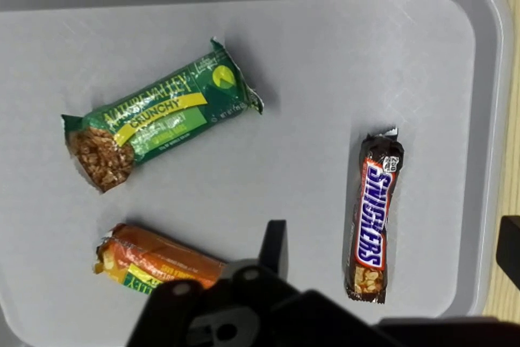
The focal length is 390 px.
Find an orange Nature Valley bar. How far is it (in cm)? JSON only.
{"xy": [144, 260], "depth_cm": 28.2}
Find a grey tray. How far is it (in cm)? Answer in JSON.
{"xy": [360, 66], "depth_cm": 27.5}
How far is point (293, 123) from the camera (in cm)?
28.4
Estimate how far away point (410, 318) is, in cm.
34.8
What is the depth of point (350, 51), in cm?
27.1
